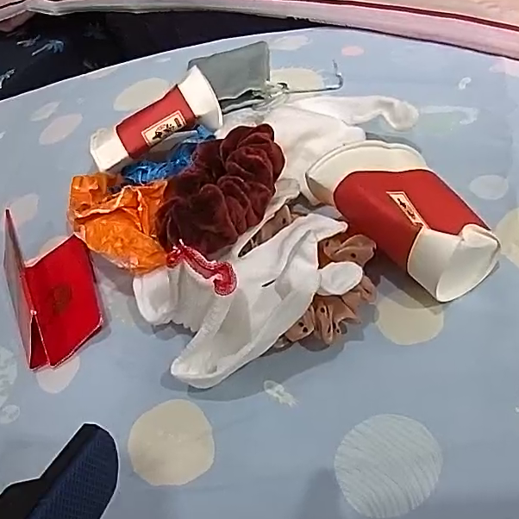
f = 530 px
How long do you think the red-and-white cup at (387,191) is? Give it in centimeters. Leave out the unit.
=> 10.2
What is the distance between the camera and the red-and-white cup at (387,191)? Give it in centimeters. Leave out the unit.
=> 26.5
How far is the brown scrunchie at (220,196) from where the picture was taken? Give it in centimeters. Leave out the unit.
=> 23.4
